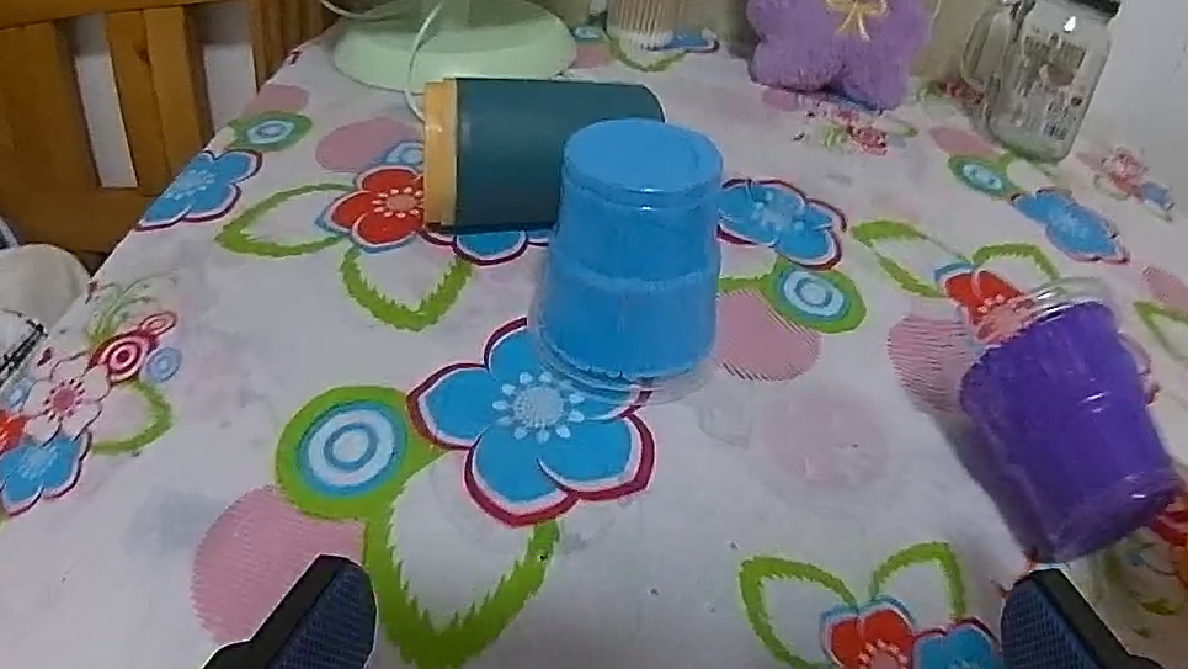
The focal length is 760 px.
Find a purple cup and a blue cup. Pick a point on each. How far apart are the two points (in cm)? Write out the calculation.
Purple cup: at (1071, 430), depth ≈ 22.7 cm
Blue cup: at (630, 264), depth ≈ 24.5 cm
Offset across the image ≈ 15.5 cm
Depth offset = 24.5 - 22.7 = 1.8 cm
Distance = sqrt(offset across the image^2 + depth offset^2) = sqrt(15.5^2 + 1.8^2) = 15.6 cm
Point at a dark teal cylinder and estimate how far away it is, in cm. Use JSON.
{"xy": [542, 153], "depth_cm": 31.4}
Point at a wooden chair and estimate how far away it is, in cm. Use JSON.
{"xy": [62, 42], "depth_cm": 50.1}
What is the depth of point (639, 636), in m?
0.202
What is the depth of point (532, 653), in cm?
19.3
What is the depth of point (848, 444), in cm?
27.2
